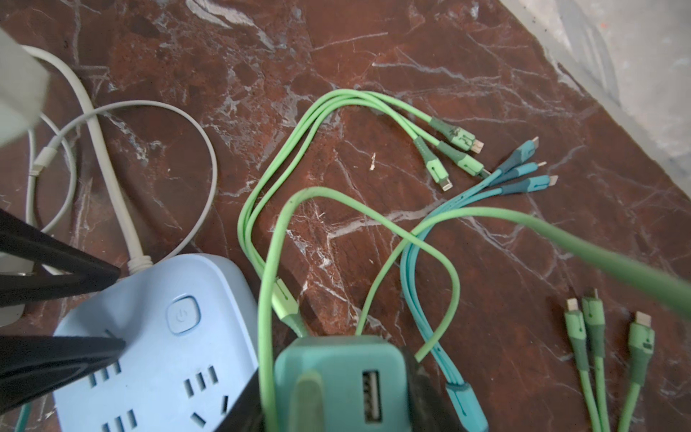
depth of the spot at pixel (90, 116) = 16.3 centimeters.
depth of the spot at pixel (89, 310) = 12.1 centimeters.
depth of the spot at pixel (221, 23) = 18.6 centimeters.
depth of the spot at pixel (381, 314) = 15.5 centimeters.
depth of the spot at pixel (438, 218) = 16.2 centimeters.
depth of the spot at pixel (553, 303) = 16.0 centimeters.
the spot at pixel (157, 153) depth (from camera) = 16.8 centimeters.
